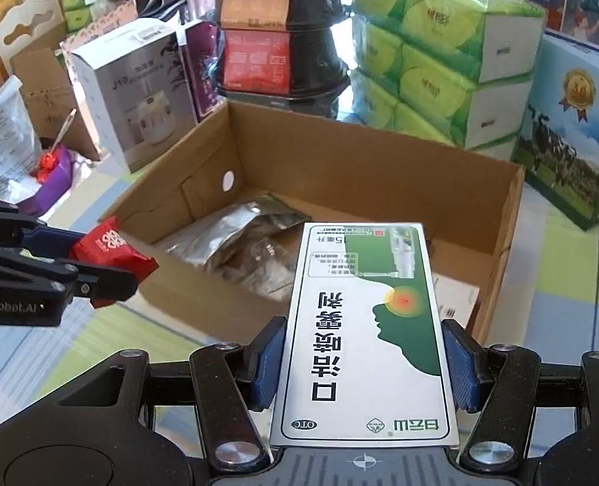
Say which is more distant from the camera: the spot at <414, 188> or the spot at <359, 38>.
the spot at <359, 38>
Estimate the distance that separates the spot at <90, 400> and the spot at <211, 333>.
35 cm
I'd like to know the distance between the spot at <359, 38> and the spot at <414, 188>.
26 cm
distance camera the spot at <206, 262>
40 cm
